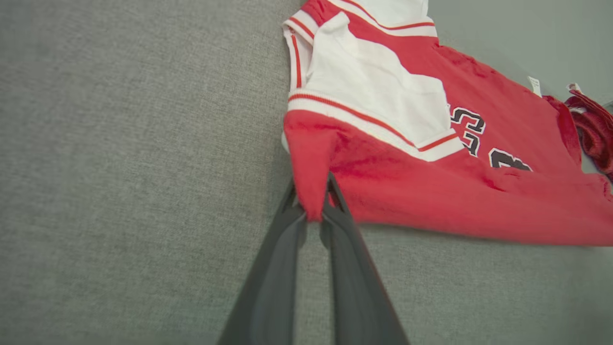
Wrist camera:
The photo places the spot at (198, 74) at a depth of 14.4 cm.
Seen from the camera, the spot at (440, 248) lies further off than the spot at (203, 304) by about 6.0 cm.
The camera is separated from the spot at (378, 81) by 19.0 cm.
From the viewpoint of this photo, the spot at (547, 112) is 32.5 cm away.
